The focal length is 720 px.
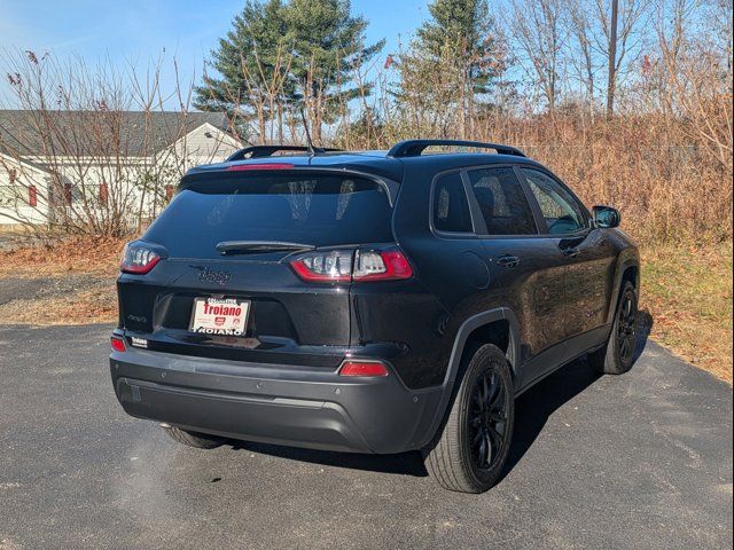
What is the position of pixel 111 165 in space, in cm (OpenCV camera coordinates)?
(-552, -237, 1558)

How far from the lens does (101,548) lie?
321cm

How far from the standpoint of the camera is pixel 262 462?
420 centimetres

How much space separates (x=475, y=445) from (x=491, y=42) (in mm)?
14307

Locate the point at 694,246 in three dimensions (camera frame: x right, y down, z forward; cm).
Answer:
(226, -19, 498)

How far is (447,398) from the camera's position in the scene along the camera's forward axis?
3393mm

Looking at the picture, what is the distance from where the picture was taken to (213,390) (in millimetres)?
3271

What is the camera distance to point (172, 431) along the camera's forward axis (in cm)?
428

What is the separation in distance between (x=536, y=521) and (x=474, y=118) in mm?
12409

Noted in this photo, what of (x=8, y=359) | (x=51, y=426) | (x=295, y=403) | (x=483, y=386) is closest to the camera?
(x=295, y=403)

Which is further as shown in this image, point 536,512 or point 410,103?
point 410,103

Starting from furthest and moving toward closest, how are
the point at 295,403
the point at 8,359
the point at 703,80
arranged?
the point at 703,80 → the point at 8,359 → the point at 295,403

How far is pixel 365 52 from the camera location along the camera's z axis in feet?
136

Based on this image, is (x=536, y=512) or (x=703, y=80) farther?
(x=703, y=80)

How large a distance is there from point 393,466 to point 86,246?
13.3 meters

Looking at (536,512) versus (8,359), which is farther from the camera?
(8,359)

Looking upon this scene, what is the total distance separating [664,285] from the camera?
955 centimetres

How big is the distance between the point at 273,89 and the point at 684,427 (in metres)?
10.6

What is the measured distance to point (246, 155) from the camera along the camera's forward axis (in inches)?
178

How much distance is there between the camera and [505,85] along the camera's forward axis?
50.7 ft

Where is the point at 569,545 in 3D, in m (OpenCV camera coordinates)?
(0.88, 1.18, 3.14)

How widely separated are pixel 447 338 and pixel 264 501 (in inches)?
50.3

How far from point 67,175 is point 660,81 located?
1213 cm
